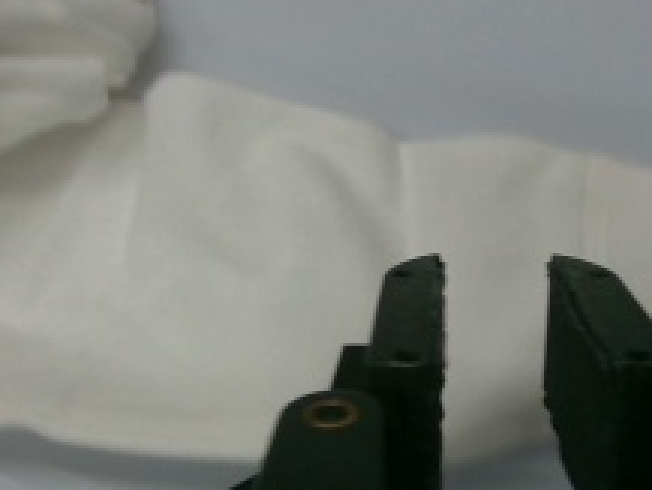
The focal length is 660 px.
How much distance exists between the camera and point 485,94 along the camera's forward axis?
0.180 metres

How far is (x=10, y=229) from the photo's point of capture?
0.157 meters

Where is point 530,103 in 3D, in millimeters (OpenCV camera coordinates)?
(57, -39, 175)

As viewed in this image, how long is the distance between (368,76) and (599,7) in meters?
0.075

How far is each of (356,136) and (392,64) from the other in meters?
0.036

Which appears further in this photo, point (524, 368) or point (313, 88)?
point (313, 88)

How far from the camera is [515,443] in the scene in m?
0.114

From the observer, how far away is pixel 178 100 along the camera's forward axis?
0.181m

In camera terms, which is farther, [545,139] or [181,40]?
[181,40]

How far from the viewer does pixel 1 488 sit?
14.2 centimetres

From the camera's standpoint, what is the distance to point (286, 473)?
0.063 m

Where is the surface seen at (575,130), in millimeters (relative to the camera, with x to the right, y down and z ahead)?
(66, -31, 167)

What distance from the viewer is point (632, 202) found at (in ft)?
0.489

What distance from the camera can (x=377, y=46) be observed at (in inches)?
7.82

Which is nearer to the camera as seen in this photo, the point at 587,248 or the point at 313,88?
the point at 587,248

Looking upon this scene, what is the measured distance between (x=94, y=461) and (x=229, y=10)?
0.149 meters

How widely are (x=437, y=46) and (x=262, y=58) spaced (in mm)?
52
